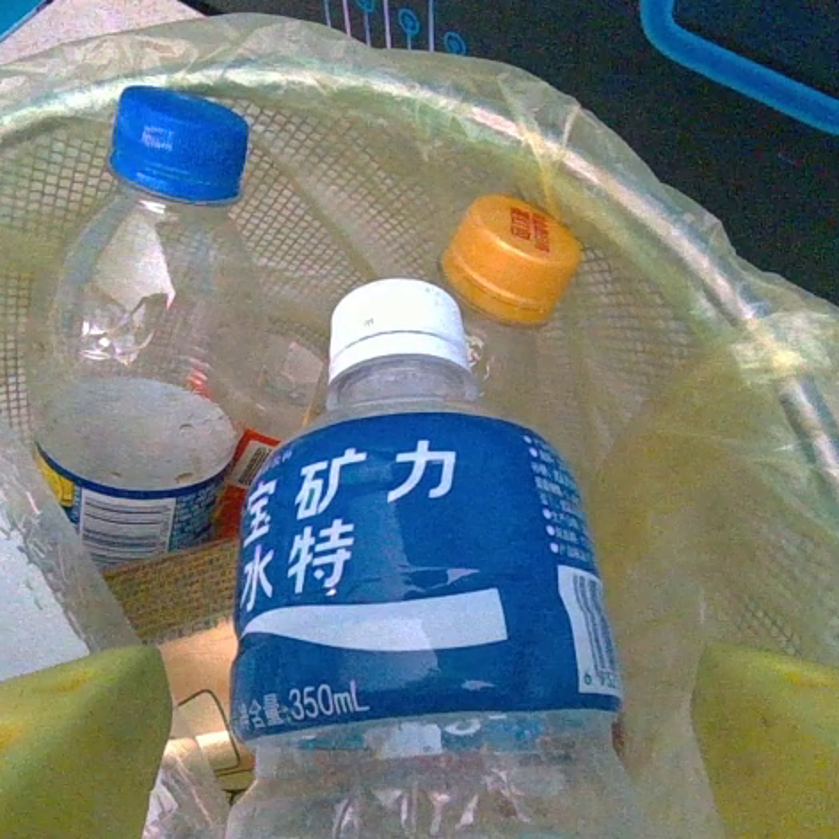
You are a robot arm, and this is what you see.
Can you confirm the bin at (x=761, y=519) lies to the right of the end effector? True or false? True
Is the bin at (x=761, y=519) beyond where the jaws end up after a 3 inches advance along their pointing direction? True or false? False
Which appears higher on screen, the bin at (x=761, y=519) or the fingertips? The bin at (x=761, y=519)
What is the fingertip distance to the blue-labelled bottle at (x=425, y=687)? 0.5 centimeters
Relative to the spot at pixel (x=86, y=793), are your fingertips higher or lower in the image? Higher
